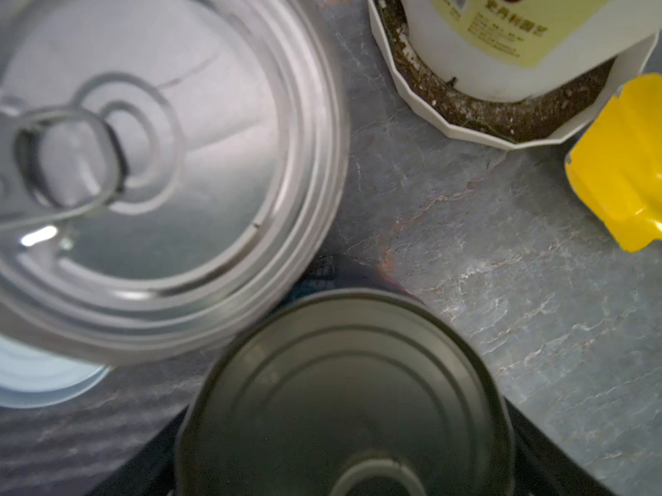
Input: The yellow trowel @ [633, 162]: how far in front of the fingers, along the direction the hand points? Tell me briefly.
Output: About 3.9 inches.
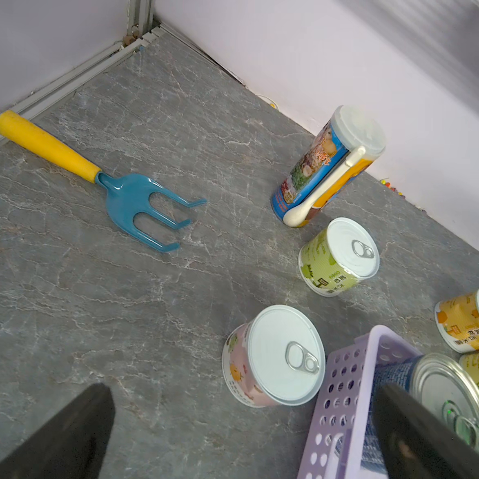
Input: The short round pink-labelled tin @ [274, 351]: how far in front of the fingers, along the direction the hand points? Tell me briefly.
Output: About 4.2 inches.
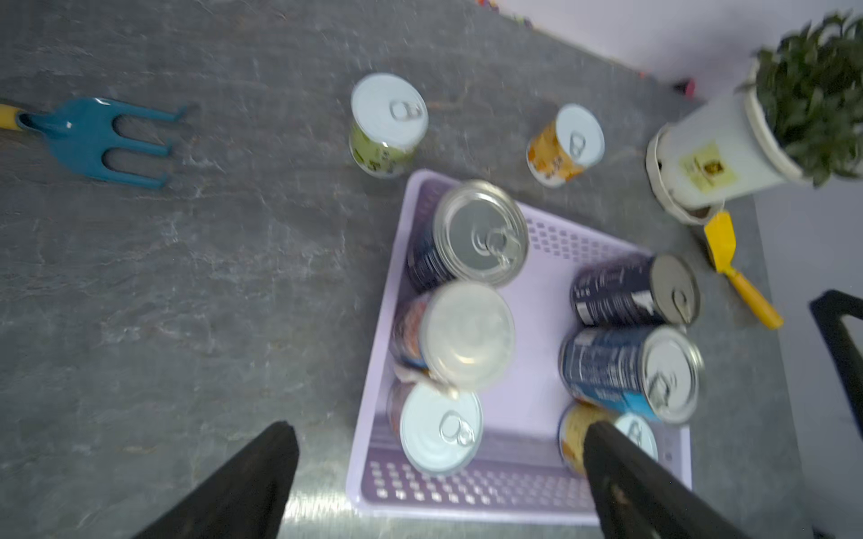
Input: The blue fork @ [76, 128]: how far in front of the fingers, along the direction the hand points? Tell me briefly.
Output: About 8.8 inches.
